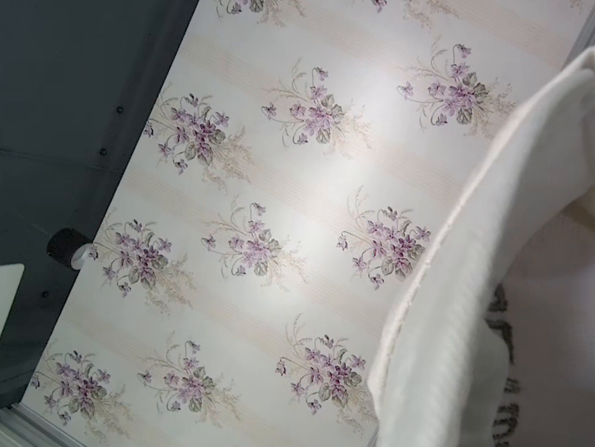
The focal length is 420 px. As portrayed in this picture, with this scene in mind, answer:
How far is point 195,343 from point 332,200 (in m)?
0.310

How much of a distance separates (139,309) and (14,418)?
0.875ft

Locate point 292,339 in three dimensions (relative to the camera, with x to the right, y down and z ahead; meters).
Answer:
(-0.005, 0.173, 0.675)

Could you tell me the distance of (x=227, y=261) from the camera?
2.323 ft

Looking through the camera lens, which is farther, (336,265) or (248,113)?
(248,113)

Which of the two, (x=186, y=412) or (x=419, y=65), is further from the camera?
(x=186, y=412)

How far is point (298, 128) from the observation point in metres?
0.679

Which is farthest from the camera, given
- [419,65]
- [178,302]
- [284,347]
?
[178,302]

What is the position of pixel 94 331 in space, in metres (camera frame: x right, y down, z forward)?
(-0.322, 0.170, 0.766)

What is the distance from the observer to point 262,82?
697 millimetres

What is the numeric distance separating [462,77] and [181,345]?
0.587 meters

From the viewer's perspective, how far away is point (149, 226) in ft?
2.443

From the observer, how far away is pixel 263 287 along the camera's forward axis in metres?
0.690

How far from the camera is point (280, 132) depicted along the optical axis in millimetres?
687

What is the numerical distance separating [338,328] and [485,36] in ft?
1.513

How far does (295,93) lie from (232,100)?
101 millimetres

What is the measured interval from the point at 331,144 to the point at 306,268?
0.184m

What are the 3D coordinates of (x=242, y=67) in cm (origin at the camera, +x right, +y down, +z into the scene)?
(-7.7, -22.4, 70.6)

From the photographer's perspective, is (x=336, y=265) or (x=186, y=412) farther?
(x=186, y=412)

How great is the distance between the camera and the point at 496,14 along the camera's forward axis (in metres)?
0.588

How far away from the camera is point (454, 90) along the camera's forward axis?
1.991 feet

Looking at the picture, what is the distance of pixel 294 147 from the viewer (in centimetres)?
68.1

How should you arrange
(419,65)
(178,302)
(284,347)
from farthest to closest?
(178,302) > (284,347) > (419,65)
